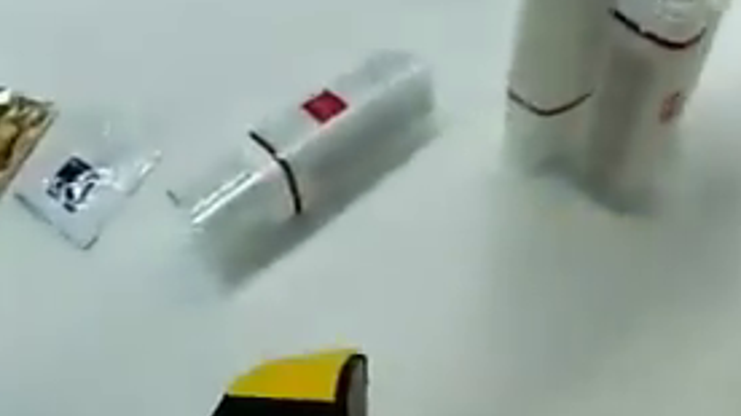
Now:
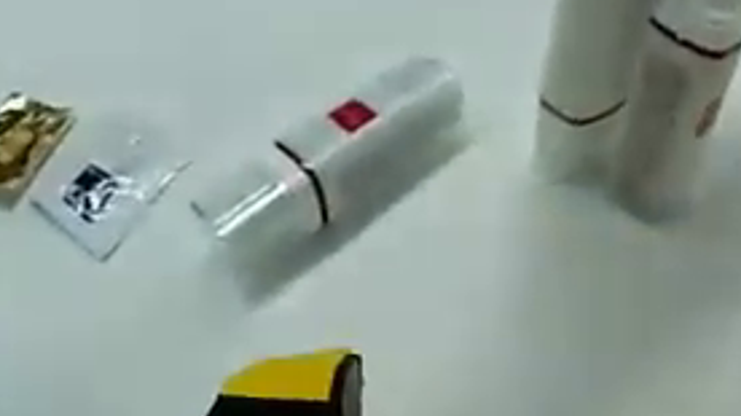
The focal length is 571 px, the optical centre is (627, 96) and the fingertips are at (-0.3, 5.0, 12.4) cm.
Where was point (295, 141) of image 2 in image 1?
[269, 132]
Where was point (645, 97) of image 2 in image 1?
[610, 88]
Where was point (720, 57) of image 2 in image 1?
[682, 48]
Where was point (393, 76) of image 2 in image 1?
[364, 68]
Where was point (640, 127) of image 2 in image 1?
[606, 117]
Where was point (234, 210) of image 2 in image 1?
[210, 199]
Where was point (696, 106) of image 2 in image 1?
[659, 95]
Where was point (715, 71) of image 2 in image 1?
[678, 62]
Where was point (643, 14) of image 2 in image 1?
[604, 6]
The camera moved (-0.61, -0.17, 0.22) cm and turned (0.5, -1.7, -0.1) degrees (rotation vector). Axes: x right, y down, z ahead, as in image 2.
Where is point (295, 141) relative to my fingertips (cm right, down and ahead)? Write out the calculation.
Match in image 1: (269, 132)
Lens distortion: too large to triangulate
Estimated depth ≈ 17.6 cm
Right of the camera ≈ -11.7 cm
Down from the camera ≈ 1.6 cm
From the fingertips = (right, down, depth) - fingertips = (-11.7, 1.6, 17.6) - (-0.3, 5.0, 12.4) = (-11.4, -3.4, 5.2) cm
Is that point where the fingertips would close? no
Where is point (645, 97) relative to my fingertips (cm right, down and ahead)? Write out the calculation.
Match in image 1: (610, 88)
Lens distortion: small
Corrected for the turn = (610, 88) rotated by (-0.5, 1.7, 0.1) degrees = (627, 93)
Disparity in x = 627 - 645 = -18 px
Pixels from centre = 627 - 627 = 0 px
Depth = (focal length * move right - pixels from centre * move ahead) / disparity = (571 * (-0.61) - 0 * 0.22) / (-18) = (-348.31 - 0) / (-18) = -348.31 / (-18) = 19.4 cm
Right of the camera = (x - centre x) * depth / focal length = (645 - 627) * 19.4 / 571 = 0.6 cm
Down from the camera = (y - centre y) * depth / focal length = (97 - 96) * 19.4 / 571 = 0.0 cm
From the fingertips = (right, down, depth) - fingertips = (0.6, 0.0, 19.4) - (-0.3, 5.0, 12.4) = (0.9, -5.0, 7.0) cm
Is that point where the fingertips would close? no
